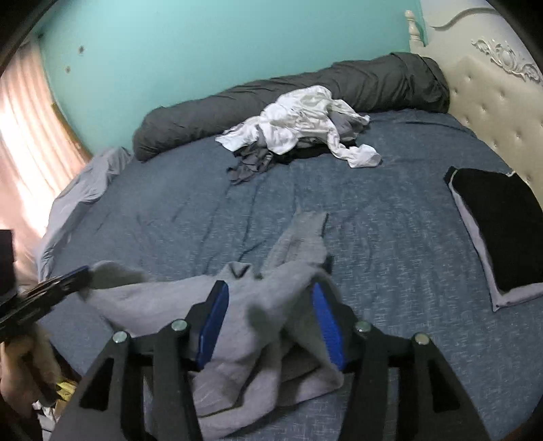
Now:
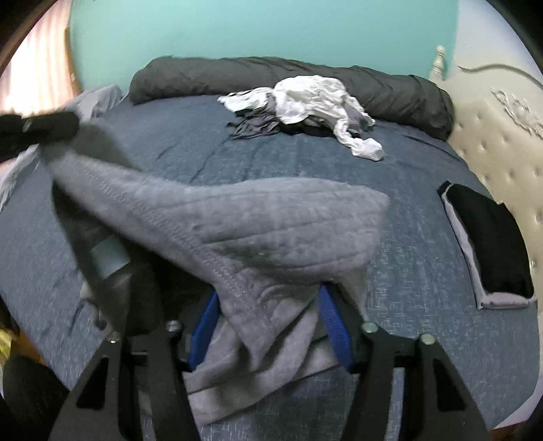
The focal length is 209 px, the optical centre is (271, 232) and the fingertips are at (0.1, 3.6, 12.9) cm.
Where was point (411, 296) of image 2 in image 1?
[413, 316]
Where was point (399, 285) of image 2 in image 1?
[399, 307]
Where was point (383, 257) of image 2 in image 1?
[383, 280]
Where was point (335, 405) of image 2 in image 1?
[331, 423]
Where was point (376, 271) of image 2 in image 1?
[375, 297]
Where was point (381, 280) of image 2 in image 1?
[381, 305]
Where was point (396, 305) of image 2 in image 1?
[395, 329]
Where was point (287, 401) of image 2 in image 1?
[292, 419]
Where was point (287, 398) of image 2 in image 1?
[291, 416]
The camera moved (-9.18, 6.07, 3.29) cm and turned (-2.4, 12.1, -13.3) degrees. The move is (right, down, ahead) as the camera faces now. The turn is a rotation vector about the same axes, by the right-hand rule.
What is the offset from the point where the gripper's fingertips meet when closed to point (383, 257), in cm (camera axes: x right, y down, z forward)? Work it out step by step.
In image 1: (383, 280)
Lens distortion: large, but it mostly cancels out here
Corrected for the turn = (383, 280) rotated by (2.4, -12.1, 13.3) degrees = (319, 285)
Disparity in x = 319 - 383 = -64 px
Pixels from centre = 319 - 271 = 48 px
Depth = (focal length * move right - pixels from centre * move ahead) / disparity = (209 * (-9.18) - 48 * 3.29) / (-64) = (-1918.62 - 157.92) / (-64) = -2076.54 / (-64) = 32.4 cm
Right of the camera ~ 19.4 cm
Down from the camera ~ 4.3 cm
From the fingertips = (right, down, depth) - fingertips = (19.4, 4.3, 32.4) - (0.1, 3.6, 12.9) = (19.3, 0.7, 19.5) cm
Between the fingers? no
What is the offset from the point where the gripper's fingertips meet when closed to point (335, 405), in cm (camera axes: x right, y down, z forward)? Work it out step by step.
In image 1: (331, 423)
Lens distortion: too large to triangulate
Depth ~ 16.9 cm
Right of the camera ~ 7.4 cm
Down from the camera ~ 19.9 cm
From the fingertips = (right, down, depth) - fingertips = (7.4, 19.9, 16.9) - (0.1, 3.6, 12.9) = (7.3, 16.3, 4.0) cm
Between the fingers? no
